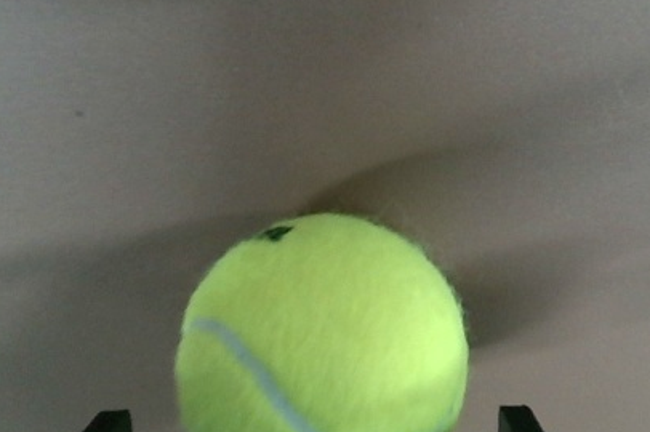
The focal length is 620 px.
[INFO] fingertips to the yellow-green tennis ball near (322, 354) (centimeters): 5.1
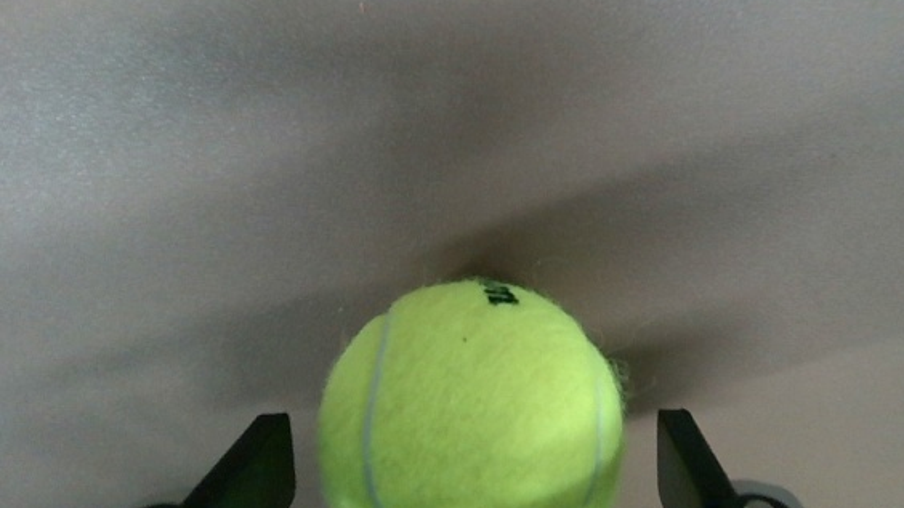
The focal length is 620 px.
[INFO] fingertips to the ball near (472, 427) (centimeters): 5.1
